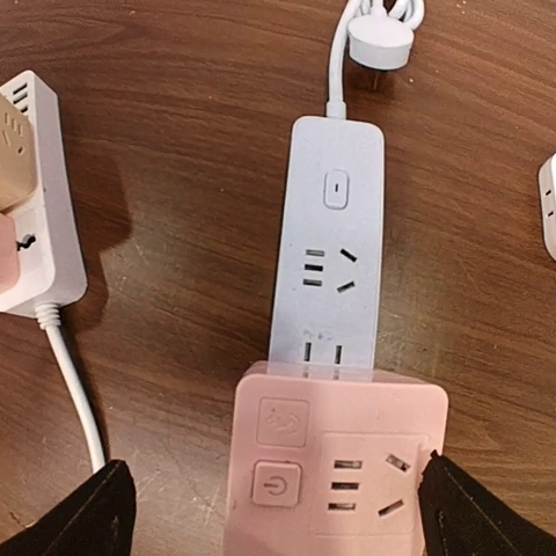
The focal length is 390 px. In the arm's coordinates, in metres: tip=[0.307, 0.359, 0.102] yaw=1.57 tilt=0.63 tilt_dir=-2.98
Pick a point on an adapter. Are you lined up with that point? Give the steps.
Adapter: pixel (330, 456)
Spot straight below the gripper: (278, 482)
Offset right in the picture: about 0.014 m
Offset up in the picture: about 0.007 m
Picture right, in the arm's axes = (cos(yaw), sin(yaw)) = (cos(1.57), sin(1.57)) = (0.001, 1.000)
Picture up, in the arm's axes = (-sin(yaw), cos(yaw)) = (-1.000, 0.001)
Move = offset right * picture right + offset up * picture up = 0.014 * (0.001, 1.000) + 0.007 * (-1.000, 0.001) = (-0.007, 0.014) m
Target = tip + move = (0.307, 0.359) + (-0.007, 0.014) = (0.300, 0.373) m
Distance to move = sqrt((-0.007)^2 + 0.014^2) = 0.016 m
Lined up (within 0.02 m)? 0.016 < 0.02, so yes
